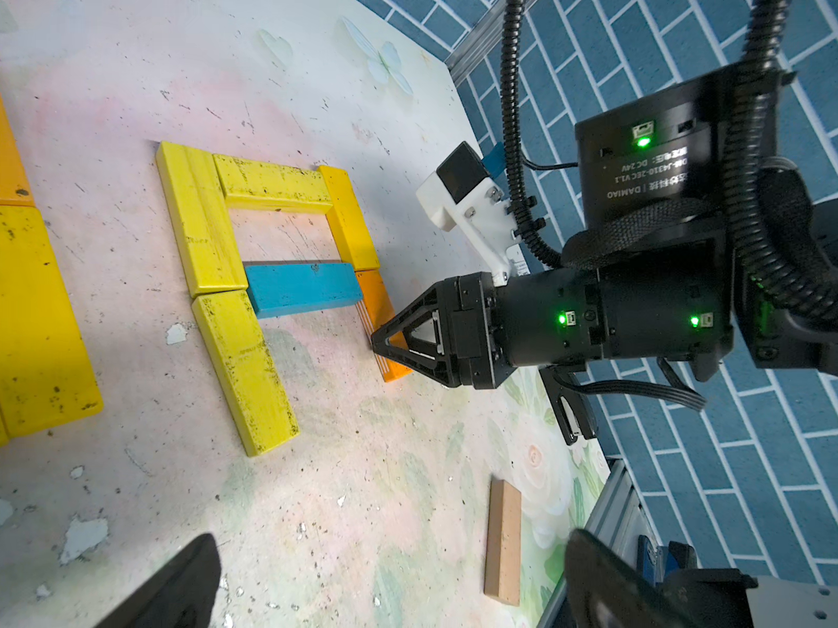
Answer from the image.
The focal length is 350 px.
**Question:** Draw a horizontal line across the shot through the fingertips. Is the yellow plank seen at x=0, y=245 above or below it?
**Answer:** In the shot, the yellow plank seen at x=0, y=245 is above the fingertips.

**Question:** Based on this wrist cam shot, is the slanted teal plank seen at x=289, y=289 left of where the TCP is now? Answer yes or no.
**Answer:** Yes.

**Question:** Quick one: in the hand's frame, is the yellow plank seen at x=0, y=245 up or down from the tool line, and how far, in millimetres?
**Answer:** Move the gripper 54 mm up.

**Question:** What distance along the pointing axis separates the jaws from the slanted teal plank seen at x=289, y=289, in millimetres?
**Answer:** Something like 164 mm.

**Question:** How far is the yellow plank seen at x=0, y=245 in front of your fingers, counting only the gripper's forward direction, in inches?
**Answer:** Around 3.4 in to go.

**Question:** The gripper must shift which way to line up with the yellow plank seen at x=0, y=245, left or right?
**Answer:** Confirmed: left.

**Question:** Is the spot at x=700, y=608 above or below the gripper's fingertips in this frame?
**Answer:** The spot at x=700, y=608 appears below the gripper's fingertips in the frame.

